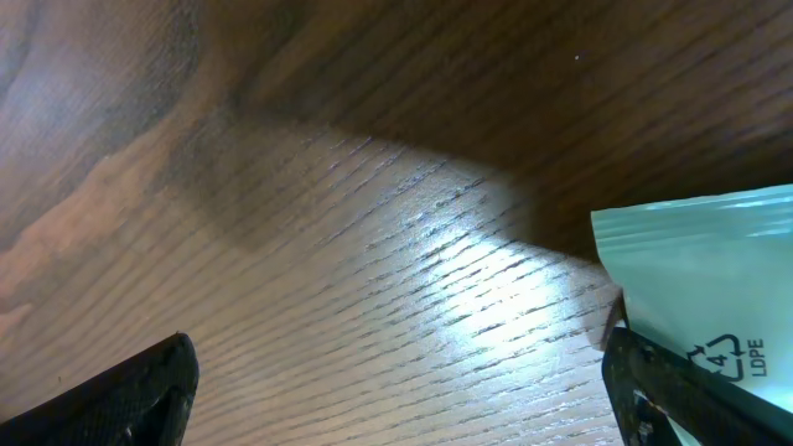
(1) alignment move for the pale green pouch at column 698, row 252? Reply in plain English.
Solution: I'd say 6 centimetres right and 3 centimetres up.
(2) For this image, determine the depth of the pale green pouch at column 698, row 252. Reply in plain English.
Solution: Depth: 8 centimetres.
